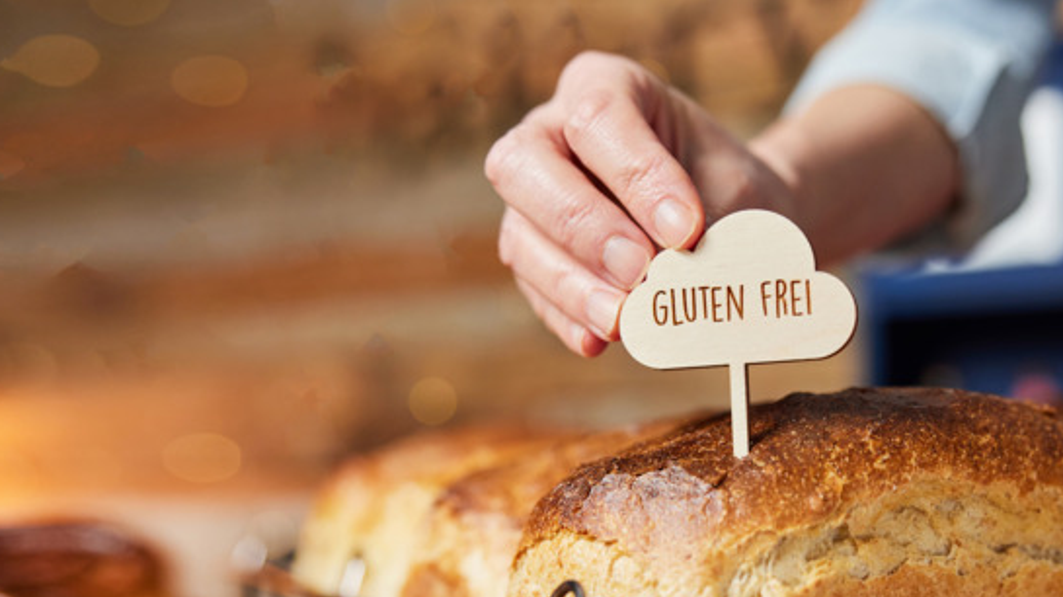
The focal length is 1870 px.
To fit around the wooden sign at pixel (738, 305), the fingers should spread 60 millimetres.
